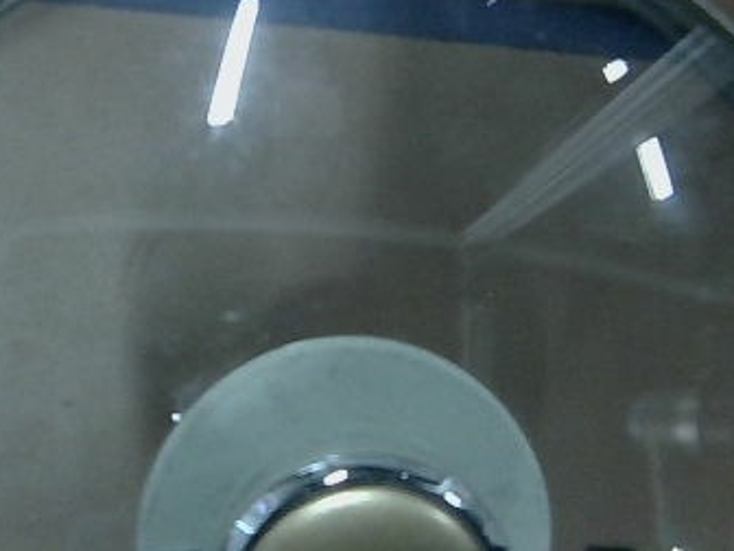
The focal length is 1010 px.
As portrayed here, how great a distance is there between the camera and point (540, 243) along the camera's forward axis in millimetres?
208

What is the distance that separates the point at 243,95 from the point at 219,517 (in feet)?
0.27

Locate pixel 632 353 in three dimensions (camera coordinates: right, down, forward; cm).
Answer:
(5.5, 1.6, 21.2)

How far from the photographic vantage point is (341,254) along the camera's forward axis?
203 millimetres

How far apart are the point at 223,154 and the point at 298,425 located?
61 millimetres

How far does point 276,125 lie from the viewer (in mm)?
198

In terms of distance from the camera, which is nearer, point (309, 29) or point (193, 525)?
point (193, 525)

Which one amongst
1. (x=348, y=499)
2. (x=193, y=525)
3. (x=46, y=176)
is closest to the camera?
(x=348, y=499)

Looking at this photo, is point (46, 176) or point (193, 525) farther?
point (46, 176)

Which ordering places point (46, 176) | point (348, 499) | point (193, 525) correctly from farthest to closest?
point (46, 176), point (193, 525), point (348, 499)

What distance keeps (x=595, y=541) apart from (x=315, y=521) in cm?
9.4

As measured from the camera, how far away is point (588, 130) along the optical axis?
0.21 metres

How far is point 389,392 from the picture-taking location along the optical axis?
6.68 inches

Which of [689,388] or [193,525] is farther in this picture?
[689,388]

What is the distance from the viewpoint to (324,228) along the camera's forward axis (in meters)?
0.20

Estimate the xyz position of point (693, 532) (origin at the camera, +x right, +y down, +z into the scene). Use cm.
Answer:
(6.9, 5.4, 21.9)

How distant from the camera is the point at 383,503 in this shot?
0.14 metres

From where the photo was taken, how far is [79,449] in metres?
0.20

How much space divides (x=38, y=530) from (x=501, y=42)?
0.14 metres

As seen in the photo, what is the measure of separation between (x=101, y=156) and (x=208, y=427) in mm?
61

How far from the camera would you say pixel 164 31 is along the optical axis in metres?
0.19

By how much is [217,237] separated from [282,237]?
0.043 ft

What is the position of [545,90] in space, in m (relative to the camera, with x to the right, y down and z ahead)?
(0.036, -0.037, 0.204)
